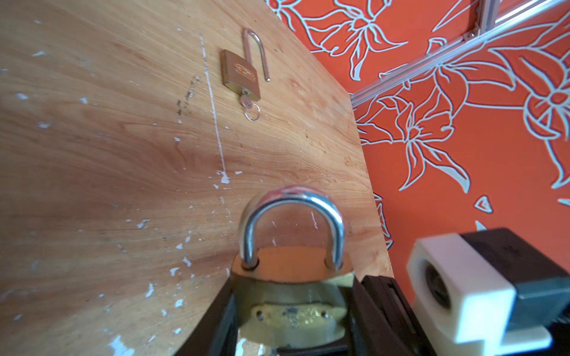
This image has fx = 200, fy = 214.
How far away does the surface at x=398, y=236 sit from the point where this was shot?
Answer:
~65.5 centimeters
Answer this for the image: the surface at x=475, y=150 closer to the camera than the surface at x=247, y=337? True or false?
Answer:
False
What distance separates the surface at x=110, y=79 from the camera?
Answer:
~16.0 centimeters
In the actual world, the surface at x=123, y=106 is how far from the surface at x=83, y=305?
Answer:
~13.2 centimeters
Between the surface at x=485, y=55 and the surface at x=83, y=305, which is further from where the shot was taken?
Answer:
The surface at x=485, y=55
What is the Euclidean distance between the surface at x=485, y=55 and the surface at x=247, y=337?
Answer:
~85.2 centimeters
